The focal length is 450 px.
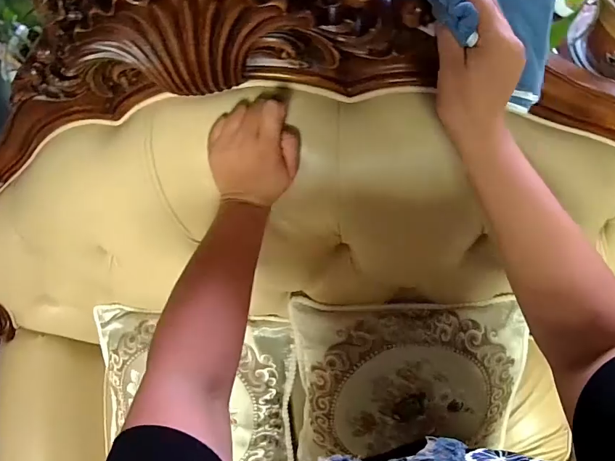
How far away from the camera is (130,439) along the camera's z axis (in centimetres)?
27.5

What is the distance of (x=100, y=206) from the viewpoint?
0.616 metres

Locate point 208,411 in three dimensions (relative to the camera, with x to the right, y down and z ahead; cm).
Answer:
(-7.7, 13.6, 31.1)

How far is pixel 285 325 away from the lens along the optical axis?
0.857 m

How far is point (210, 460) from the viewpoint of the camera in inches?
11.23

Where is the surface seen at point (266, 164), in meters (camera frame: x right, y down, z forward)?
(-0.043, -0.067, 0.452)

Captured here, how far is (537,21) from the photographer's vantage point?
1.162 feet

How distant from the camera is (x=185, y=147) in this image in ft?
1.659

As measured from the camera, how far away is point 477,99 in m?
0.325

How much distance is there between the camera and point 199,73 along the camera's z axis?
429mm

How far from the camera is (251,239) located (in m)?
0.454
